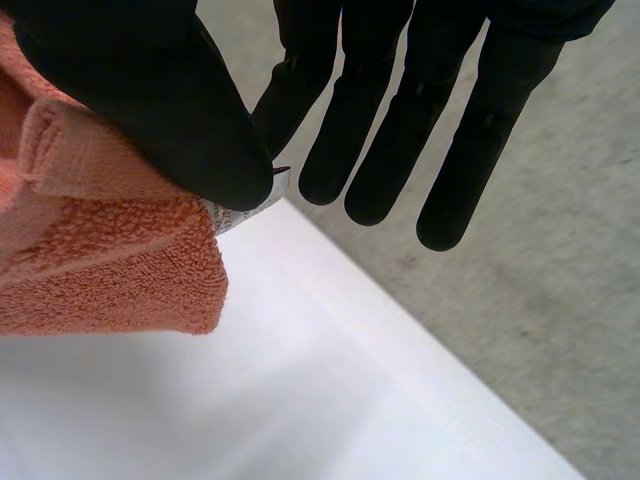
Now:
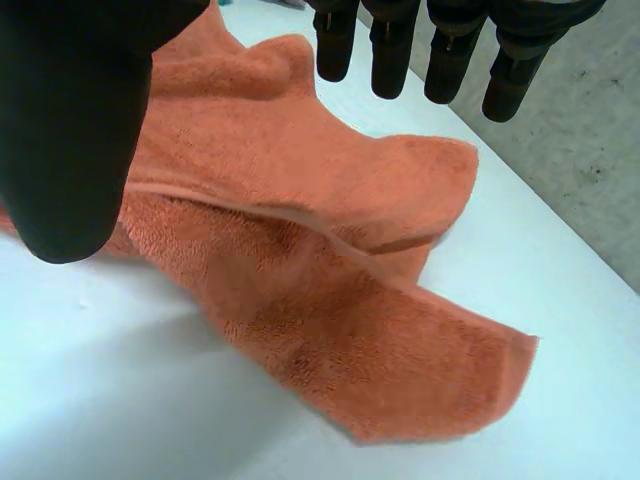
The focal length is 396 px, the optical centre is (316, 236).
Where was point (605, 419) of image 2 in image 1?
out of view
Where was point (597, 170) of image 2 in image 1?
[410, 258]
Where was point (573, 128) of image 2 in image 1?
[388, 225]
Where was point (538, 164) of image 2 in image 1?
[369, 254]
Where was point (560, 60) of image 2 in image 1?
hidden
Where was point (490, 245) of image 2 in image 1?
[308, 347]
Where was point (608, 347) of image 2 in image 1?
[412, 421]
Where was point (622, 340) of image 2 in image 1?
[428, 410]
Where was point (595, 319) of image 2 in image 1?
[405, 395]
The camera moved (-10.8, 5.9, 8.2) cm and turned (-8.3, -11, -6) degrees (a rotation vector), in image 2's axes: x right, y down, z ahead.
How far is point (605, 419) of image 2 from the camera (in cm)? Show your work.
Same point in image 1: out of view, so can't triangulate
Estimated depth ≈ 31.3 cm
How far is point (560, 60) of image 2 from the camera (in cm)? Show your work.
Same point in image 1: hidden, so can't triangulate
Estimated depth ≈ 54.9 cm
